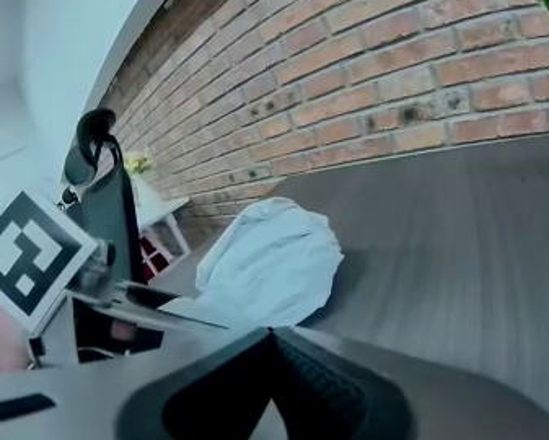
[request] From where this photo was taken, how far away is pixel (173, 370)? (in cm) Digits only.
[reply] 6.3
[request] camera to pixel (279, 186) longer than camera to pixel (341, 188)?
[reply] Yes
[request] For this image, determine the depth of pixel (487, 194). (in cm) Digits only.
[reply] 27.6
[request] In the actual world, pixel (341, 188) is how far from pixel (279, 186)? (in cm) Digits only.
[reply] 22.2
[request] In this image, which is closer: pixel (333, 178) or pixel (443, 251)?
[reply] pixel (443, 251)
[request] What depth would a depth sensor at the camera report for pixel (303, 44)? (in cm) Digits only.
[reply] 50.6
